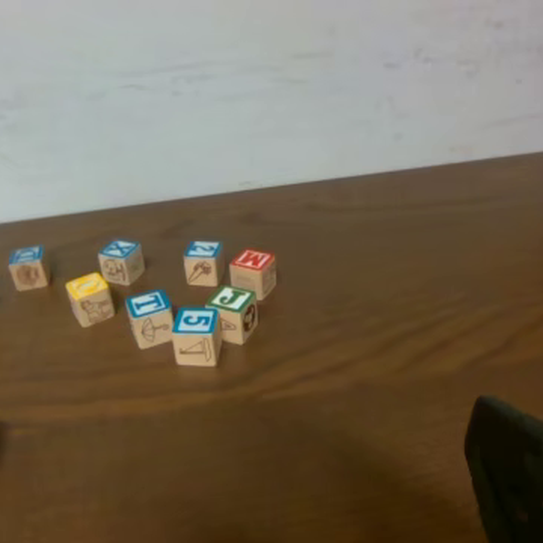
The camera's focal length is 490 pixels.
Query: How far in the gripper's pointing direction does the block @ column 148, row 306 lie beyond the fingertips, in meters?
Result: Approx. 0.254 m
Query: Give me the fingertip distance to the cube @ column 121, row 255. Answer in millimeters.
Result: Approx. 362 mm
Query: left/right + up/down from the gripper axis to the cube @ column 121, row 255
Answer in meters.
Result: Left 0.082 m, down 0.102 m
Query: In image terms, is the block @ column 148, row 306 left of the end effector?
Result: Yes
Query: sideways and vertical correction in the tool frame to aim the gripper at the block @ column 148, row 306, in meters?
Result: Left 0.048 m, down 0.109 m
